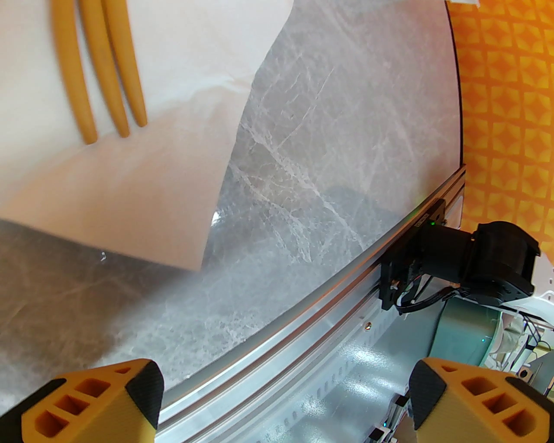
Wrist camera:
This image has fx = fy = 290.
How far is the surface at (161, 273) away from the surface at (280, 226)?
6.8cm.
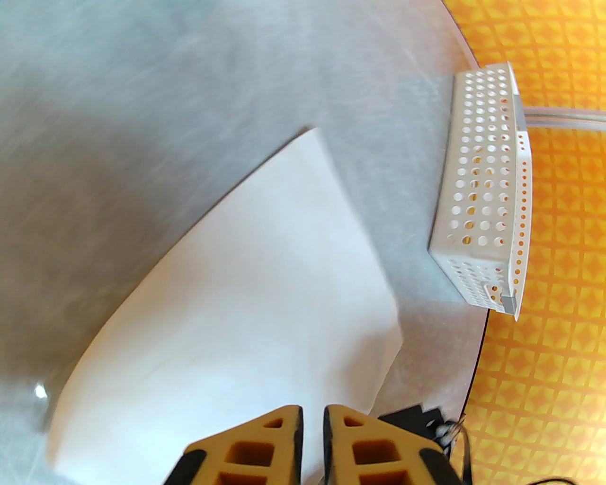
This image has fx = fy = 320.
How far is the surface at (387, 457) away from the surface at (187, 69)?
15.2cm.
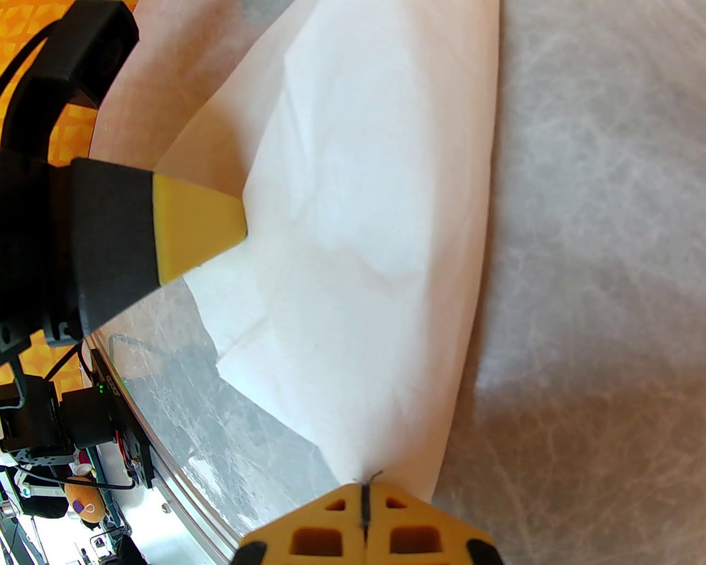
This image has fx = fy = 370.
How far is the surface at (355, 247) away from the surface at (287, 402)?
6.1cm.
